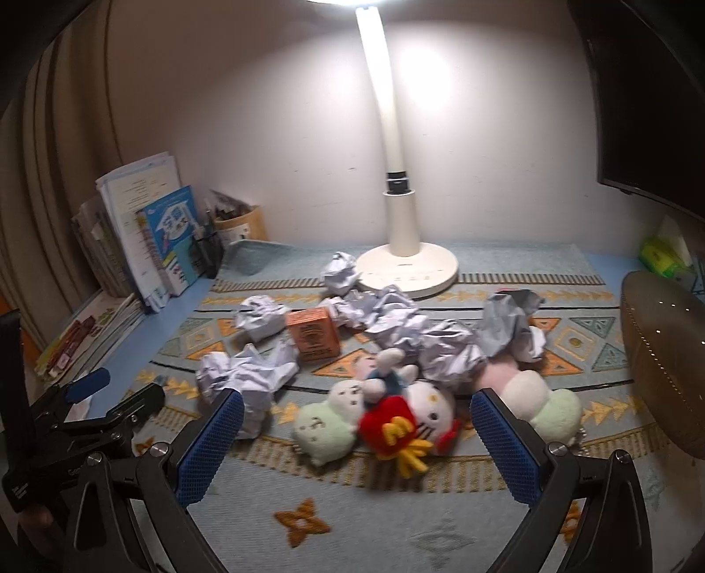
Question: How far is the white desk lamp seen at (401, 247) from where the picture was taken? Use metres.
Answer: Roughly 0.404 m

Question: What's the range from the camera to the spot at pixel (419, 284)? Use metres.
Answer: Roughly 0.343 m

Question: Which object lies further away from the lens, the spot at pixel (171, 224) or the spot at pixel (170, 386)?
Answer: The spot at pixel (171, 224)

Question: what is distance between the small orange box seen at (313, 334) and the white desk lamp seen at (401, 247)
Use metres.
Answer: Roughly 0.216 m

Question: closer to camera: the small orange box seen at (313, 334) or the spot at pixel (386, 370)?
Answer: The spot at pixel (386, 370)

